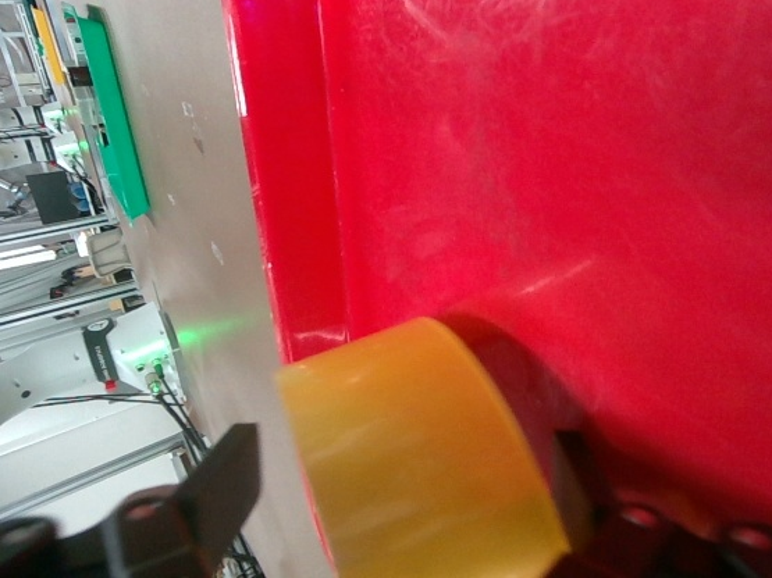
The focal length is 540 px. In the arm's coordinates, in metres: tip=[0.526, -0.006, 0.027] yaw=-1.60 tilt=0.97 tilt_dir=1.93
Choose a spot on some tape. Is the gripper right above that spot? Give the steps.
Tape: pixel (419, 455)
Spot straight below the gripper: (484, 403)
Gap right in the image: about 0.030 m (measured parallel to the ground, though from here the point appears left of the landing spot)
Gap up in the image: about 0.031 m (measured parallel to the ground, though from here the point appears below the landing spot)
Image right, in the arm's axes = (cos(yaw), sin(yaw)) = (cos(-1.60), sin(-1.60)) = (-0.029, -1.000)
Image up, in the arm's axes = (-sin(yaw), cos(yaw)) = (1.000, -0.029)
Move = gap right * image right + gap up * image up = 0.030 * (-0.029, -1.000) + 0.031 * (1.000, -0.029) = (0.030, -0.031) m
Target = tip + move = (0.526, -0.006) + (0.030, -0.031) = (0.556, -0.037) m
Distance to move = sqrt(0.030^2 + (-0.031)^2) = 0.043 m
Lined up (within 0.02 m)? 0.043 >= 0.02, so no
